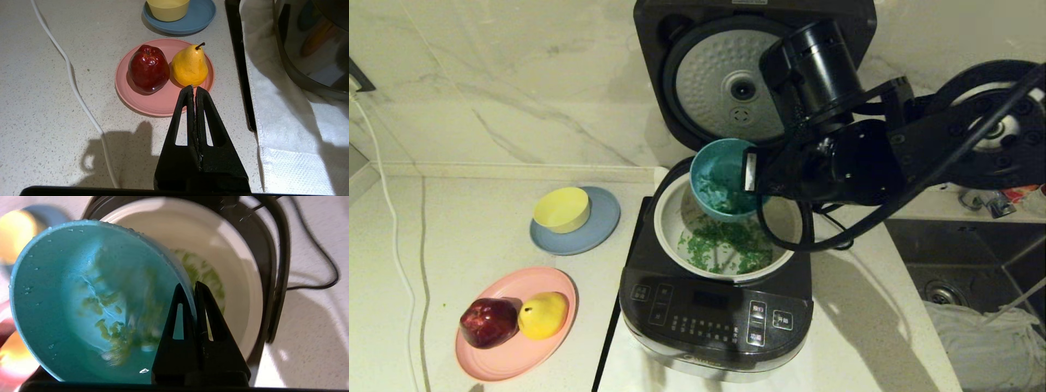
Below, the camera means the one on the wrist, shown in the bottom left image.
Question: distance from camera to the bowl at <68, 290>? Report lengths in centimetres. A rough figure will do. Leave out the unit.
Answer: 13

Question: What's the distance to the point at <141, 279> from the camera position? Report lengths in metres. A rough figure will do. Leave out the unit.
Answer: 0.14

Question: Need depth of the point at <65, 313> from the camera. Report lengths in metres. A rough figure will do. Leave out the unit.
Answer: 0.14

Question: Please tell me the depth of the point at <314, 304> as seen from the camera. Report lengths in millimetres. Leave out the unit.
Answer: 348

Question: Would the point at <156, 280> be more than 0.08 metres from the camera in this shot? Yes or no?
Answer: yes

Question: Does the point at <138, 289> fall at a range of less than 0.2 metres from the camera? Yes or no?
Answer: yes

